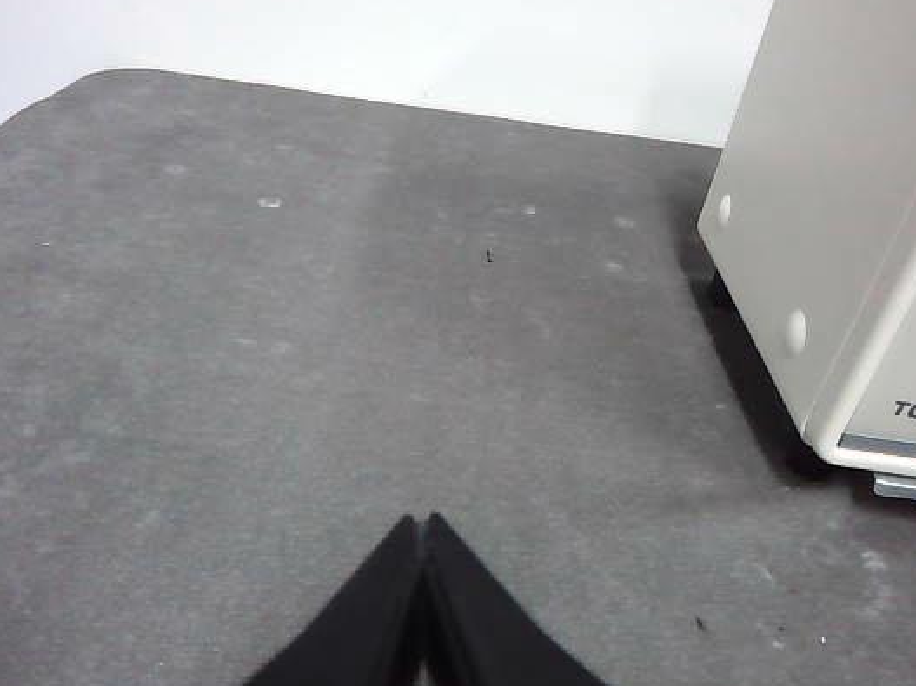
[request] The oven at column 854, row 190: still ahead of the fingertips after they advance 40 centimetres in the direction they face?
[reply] no
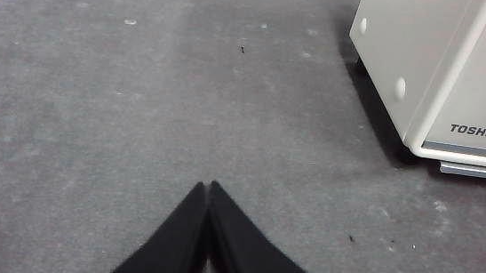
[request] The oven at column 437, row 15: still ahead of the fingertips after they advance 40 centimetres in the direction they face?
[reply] no
